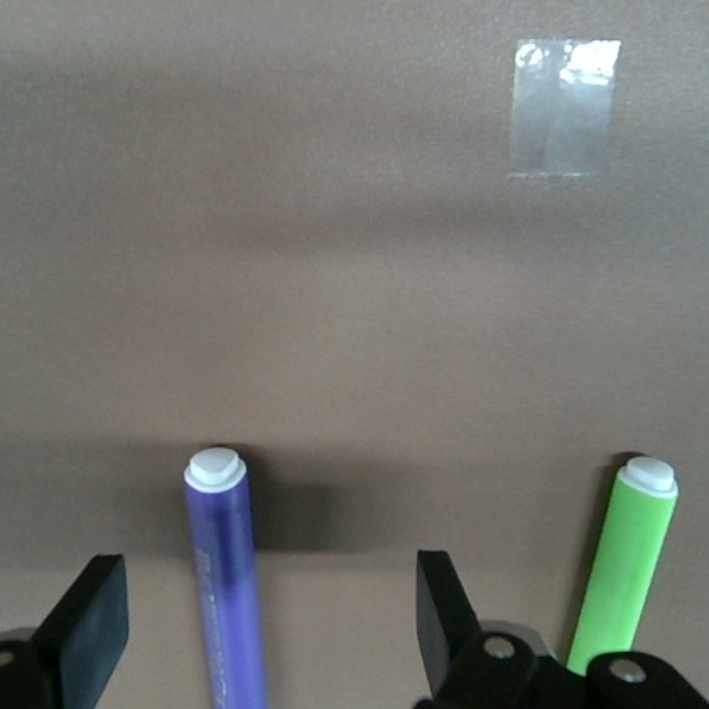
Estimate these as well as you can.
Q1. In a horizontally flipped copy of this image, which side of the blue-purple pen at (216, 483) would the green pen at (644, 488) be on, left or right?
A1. left

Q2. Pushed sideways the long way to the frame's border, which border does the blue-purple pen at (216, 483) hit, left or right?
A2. right

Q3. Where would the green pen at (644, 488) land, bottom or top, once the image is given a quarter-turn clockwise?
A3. bottom

